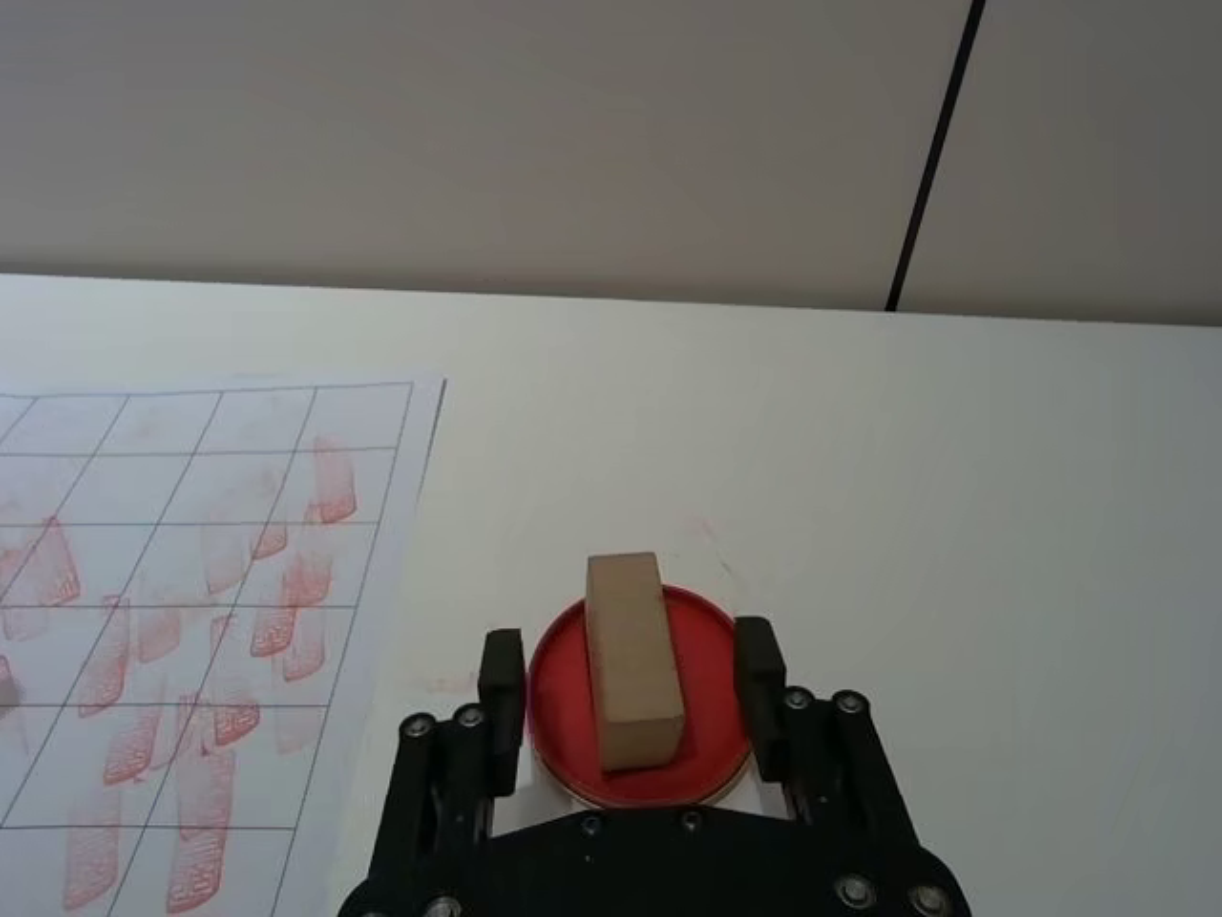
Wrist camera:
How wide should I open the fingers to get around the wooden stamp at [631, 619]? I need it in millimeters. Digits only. 20
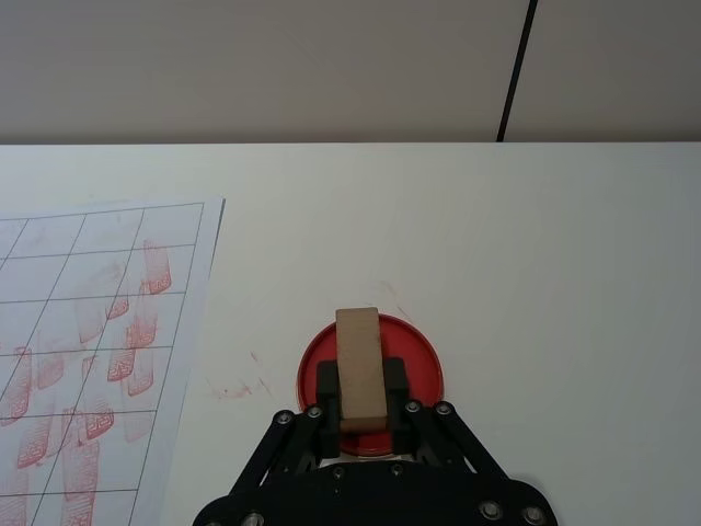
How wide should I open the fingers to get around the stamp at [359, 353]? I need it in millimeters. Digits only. 17
